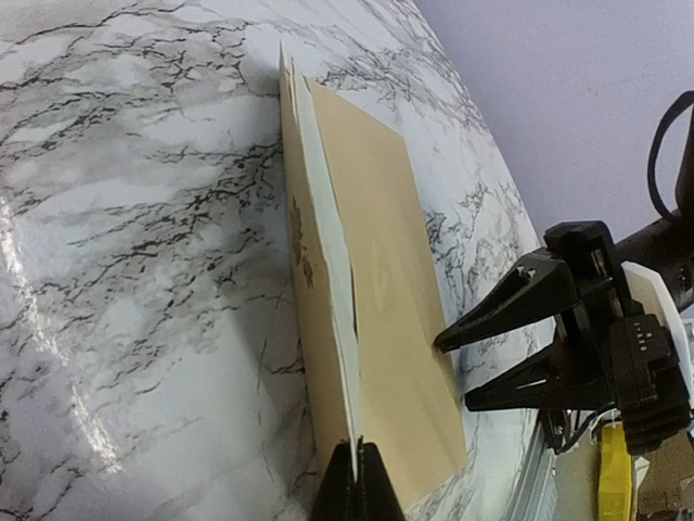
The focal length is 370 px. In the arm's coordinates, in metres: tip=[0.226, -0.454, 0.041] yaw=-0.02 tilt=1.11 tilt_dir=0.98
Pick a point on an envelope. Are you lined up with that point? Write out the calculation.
Envelope: at (382, 388)
Going straight down, the gripper lands at: (288, 451)
Gap right in the image ≈ 0.048 m
Gap up in the image ≈ 0.026 m
Image right, in the arm's axes = (cos(yaw), sin(yaw)) = (cos(-0.02), sin(-0.02)) = (1.000, -0.020)
Image up, in the arm's axes = (-sin(yaw), cos(yaw)) = (0.020, 1.000)
Move = gap right * image right + gap up * image up = 0.048 * (1.000, -0.020) + 0.026 * (0.020, 1.000) = (0.049, 0.025) m
Goal = tip + move = (0.226, -0.454) + (0.049, 0.025) = (0.275, -0.429) m
Length of the move = sqrt(0.049^2 + 0.025^2) = 0.055 m
Lined up (within 0.02 m)? 0.055 >= 0.02, so no
